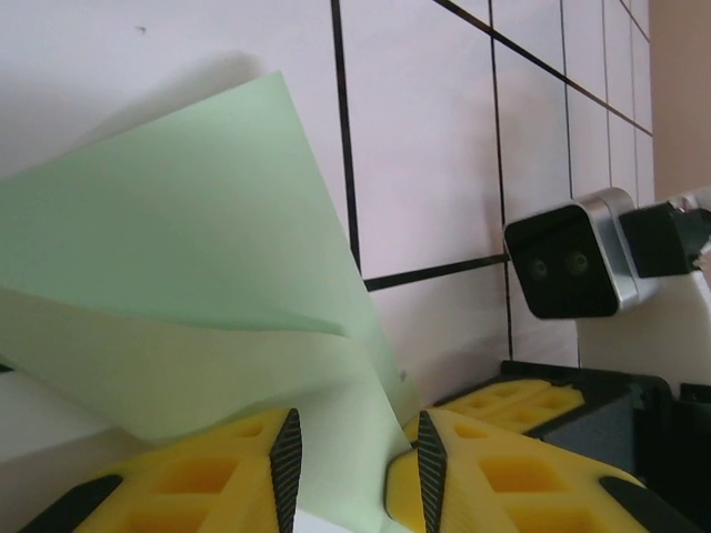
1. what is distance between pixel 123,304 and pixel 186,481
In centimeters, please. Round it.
3 cm
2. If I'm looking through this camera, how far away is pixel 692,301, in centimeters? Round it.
14 cm
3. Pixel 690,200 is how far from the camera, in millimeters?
140 mm
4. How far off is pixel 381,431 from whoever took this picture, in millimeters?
120 mm
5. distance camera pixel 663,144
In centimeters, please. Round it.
53 cm
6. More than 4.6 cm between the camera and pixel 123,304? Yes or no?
Yes
